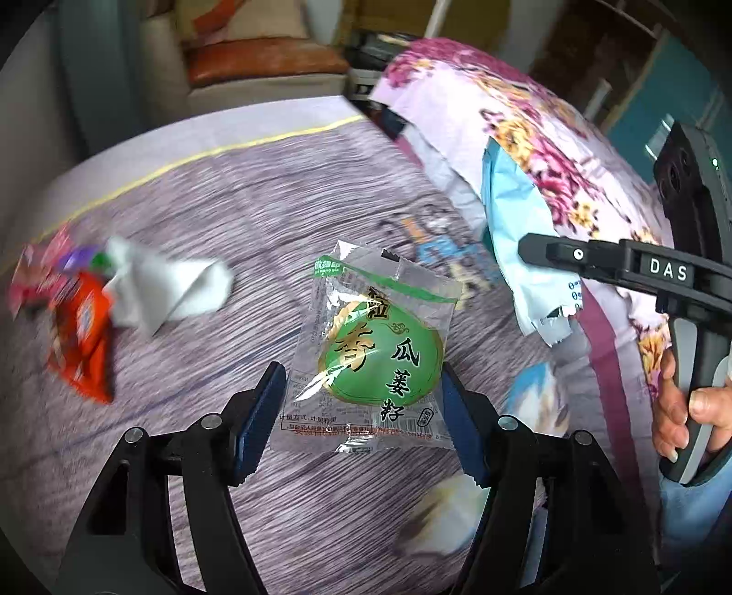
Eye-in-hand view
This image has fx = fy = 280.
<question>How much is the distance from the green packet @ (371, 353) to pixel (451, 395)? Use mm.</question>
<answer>approximately 34 millimetres</answer>
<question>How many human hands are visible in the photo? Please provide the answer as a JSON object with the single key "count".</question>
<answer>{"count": 1}</answer>
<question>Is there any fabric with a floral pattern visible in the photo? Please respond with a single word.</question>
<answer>Yes</answer>
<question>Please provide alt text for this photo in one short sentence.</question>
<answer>A gripper reaches around a clear and green snack packet on a streaked grey-purple surface, while a second gripper holds a light blue packet.</answer>
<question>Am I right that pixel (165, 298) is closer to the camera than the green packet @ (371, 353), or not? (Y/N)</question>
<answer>N</answer>
